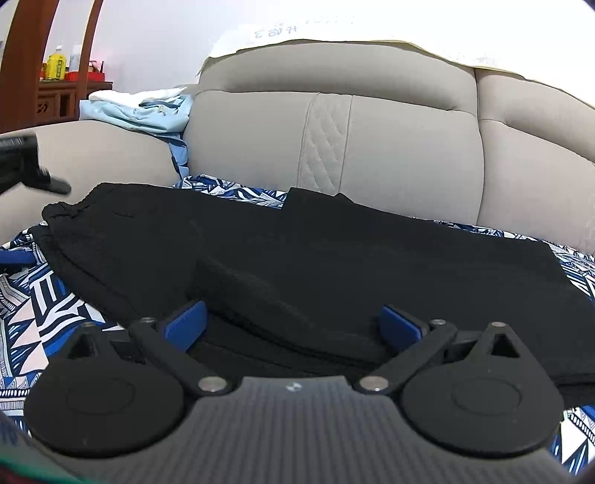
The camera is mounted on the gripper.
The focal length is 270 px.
Please tell me the depth of point 432,152 as seen from the camera.
Answer:
46.0 cm
Depth of point 236,139 from the viewer?
Answer:
54.7 cm
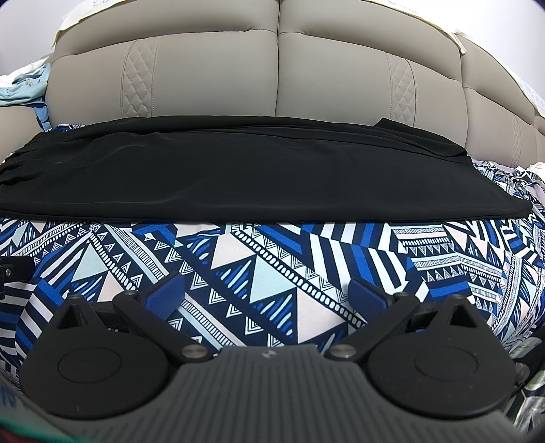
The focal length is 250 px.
Please tell me the depth of point 295,92 as seen from the camera.
Answer:
56.9 cm
Depth of point 259,315 from the viewer?
Answer:
13.5 cm
